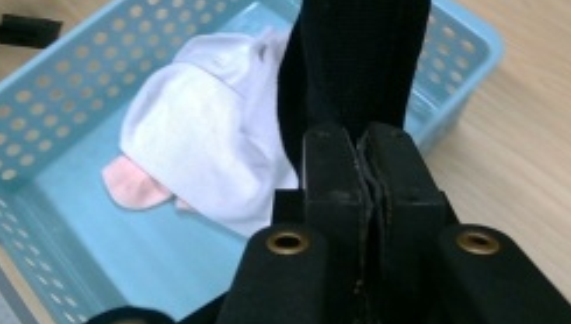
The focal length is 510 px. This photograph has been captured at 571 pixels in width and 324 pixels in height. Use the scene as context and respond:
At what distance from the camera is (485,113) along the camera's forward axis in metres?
0.356

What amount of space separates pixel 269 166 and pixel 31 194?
0.591 feet

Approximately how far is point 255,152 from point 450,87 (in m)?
0.140

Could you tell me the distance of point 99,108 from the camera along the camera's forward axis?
37.4 cm

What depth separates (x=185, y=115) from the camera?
0.361 metres

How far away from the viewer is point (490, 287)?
6.2 centimetres

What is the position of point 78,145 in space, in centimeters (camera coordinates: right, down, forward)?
(-15.3, -1.3, 38.2)

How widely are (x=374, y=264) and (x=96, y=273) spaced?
11.77 inches

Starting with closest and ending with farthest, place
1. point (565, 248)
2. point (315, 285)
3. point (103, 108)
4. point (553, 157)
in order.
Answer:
1. point (315, 285)
2. point (565, 248)
3. point (553, 157)
4. point (103, 108)

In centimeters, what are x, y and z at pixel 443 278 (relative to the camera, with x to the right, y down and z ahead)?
(2.1, 1.6, 6.8)

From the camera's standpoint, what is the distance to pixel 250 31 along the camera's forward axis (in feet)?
1.339

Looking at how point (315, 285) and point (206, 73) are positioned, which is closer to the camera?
point (315, 285)

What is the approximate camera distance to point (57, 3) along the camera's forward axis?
45.0 cm

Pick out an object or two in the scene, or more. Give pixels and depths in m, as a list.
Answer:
- sock (353, 61): 0.132 m

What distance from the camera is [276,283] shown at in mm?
64

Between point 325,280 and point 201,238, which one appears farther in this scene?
point 201,238

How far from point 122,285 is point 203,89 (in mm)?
143

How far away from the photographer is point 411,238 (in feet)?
0.255
